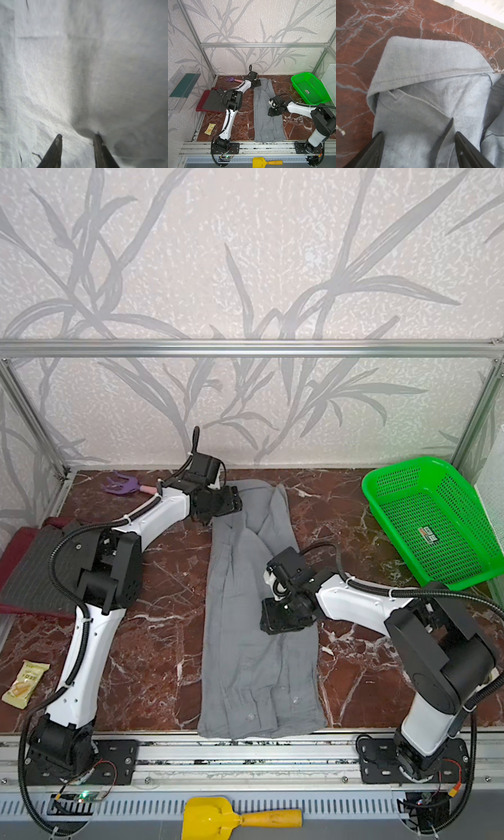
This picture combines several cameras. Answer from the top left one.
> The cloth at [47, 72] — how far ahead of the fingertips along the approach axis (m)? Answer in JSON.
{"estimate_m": 0.032}
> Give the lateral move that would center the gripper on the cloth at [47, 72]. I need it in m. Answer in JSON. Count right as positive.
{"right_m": -0.029}
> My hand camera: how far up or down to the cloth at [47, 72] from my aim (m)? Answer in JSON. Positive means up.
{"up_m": 0.053}
